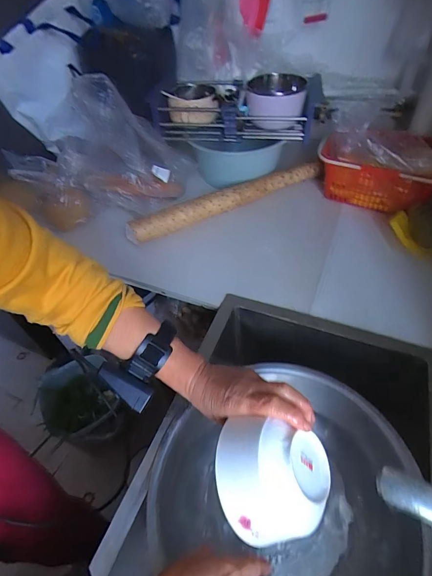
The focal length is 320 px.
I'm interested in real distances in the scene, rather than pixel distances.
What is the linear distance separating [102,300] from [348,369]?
456 mm

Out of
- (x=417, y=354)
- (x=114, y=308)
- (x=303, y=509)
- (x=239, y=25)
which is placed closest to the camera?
(x=303, y=509)

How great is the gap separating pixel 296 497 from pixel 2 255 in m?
0.33

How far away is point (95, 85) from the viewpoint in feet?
2.01

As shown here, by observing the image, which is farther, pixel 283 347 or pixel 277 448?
pixel 283 347

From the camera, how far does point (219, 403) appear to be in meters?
0.35

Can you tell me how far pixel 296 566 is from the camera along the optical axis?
366 millimetres

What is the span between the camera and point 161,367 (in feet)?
1.21

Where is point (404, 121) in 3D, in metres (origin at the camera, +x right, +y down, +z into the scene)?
(0.510, -0.448, 0.858)

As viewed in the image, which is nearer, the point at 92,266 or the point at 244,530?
the point at 244,530

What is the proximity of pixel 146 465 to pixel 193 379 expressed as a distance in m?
0.13

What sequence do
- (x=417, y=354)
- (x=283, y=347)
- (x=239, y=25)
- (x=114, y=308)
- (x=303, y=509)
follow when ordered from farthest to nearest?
(x=239, y=25) > (x=283, y=347) > (x=417, y=354) > (x=114, y=308) > (x=303, y=509)

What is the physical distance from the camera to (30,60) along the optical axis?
0.89 metres

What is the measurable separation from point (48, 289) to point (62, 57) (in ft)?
2.79

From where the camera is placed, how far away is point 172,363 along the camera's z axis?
14.77 inches

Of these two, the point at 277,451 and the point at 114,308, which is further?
the point at 114,308

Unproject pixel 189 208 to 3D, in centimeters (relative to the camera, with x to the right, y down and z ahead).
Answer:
(-5.6, -16.9, 68.1)

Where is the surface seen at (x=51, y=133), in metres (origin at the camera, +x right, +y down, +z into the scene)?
(-0.474, -0.446, 0.922)

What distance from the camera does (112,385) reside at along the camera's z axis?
366 millimetres

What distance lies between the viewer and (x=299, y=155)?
2.428 ft

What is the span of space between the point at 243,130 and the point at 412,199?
39.3 cm

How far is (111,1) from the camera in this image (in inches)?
33.46

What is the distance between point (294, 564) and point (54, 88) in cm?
116.9
